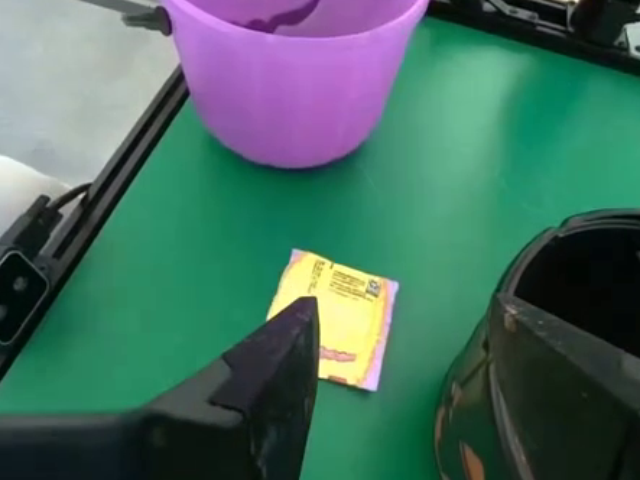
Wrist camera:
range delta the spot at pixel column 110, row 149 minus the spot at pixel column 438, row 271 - 1.04 meters
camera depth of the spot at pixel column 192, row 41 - 0.27 meters
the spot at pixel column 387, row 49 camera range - 0.27 meters
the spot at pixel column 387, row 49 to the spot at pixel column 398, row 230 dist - 0.13 meters
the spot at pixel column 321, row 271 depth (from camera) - 0.32 meters
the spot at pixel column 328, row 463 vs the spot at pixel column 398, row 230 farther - the spot at pixel column 398, row 230
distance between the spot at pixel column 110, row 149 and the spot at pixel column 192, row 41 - 1.23 meters
